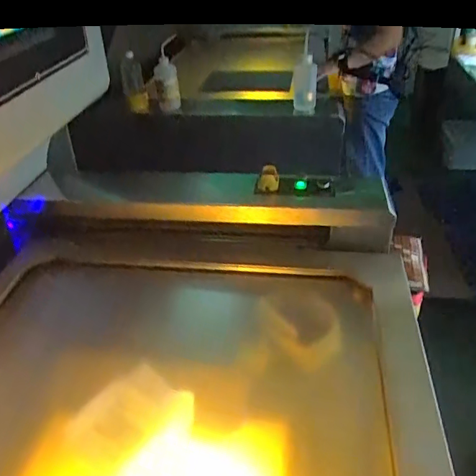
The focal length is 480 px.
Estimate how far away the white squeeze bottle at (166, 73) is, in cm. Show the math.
Endpoints: (167, 38), (172, 112)
Actual span ≈ 24.0 cm
Span in the image = √((172 − 167)² + (112 − 38)²) = 74 px
Depth = focal length × actual span ÷ span in the image = 480 × 24.0 ÷ 74 = 155.7 cm
